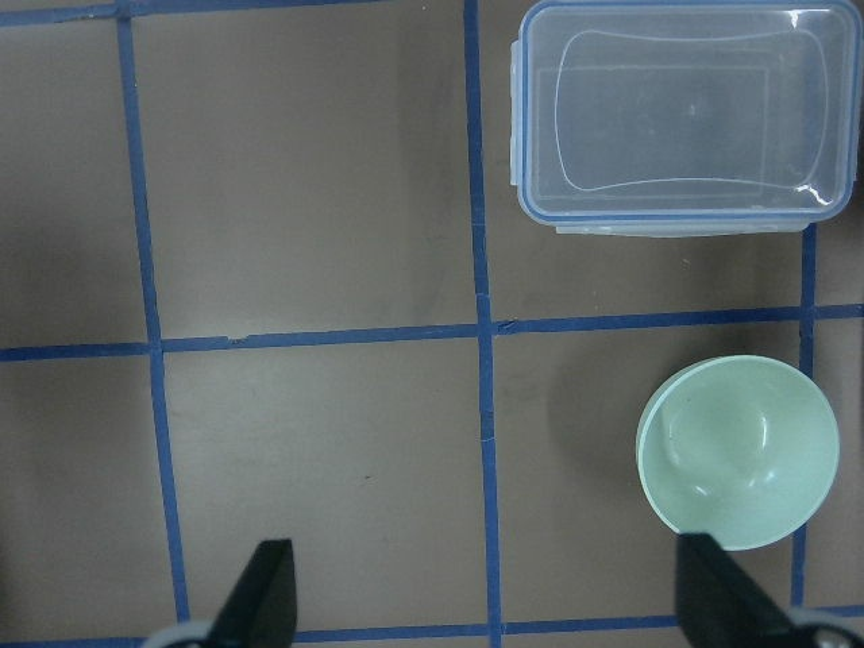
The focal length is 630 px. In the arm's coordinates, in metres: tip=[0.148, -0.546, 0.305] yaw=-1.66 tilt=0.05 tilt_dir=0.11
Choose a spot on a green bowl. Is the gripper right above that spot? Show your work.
Green bowl: pixel (736, 439)
Spot straight below the gripper: (456, 374)
Gap right in the image ≈ 0.208 m
Gap up in the image ≈ -0.054 m
Image right, in the arm's axes = (cos(yaw), sin(yaw)) = (cos(-1.66), sin(-1.66)) = (-0.089, -0.996)
Image up, in the arm's axes = (-sin(yaw), cos(yaw)) = (0.996, -0.089)
Move = gap right * image right + gap up * image up = 0.208 * (-0.089, -0.996) + (-0.054) * (0.996, -0.089) = (-0.072, -0.202) m
New position = tip + move = (0.148, -0.546) + (-0.072, -0.202) = (0.076, -0.748) m
Length of the move = sqrt((-0.072)^2 + (-0.202)^2) = 0.214 m
Lined up (within 0.02 m)? 0.214 >= 0.02, so no
